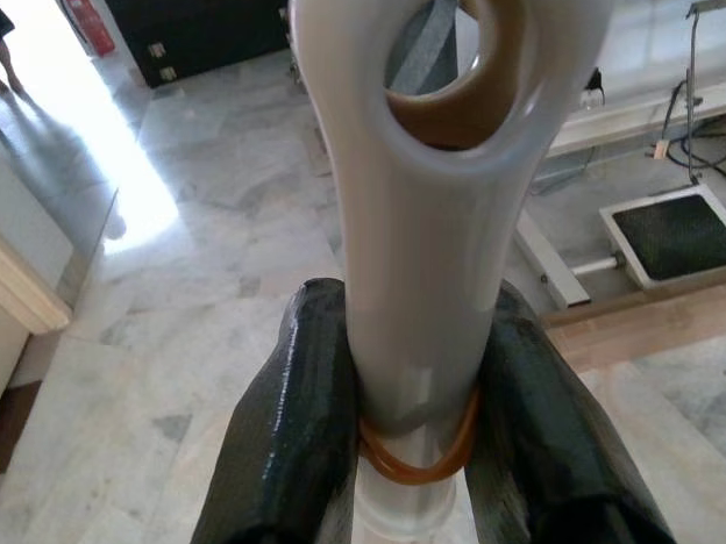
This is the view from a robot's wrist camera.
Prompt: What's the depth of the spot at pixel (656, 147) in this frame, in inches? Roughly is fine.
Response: ~41 inches

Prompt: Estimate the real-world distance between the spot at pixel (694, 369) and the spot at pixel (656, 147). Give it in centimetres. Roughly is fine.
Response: ~50 centimetres

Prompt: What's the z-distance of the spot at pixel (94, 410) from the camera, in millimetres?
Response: ~1061 millimetres

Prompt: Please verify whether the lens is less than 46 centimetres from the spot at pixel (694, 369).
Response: no

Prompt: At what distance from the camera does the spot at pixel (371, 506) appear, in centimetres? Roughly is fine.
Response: ~9 centimetres

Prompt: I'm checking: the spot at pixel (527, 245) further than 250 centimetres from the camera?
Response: no

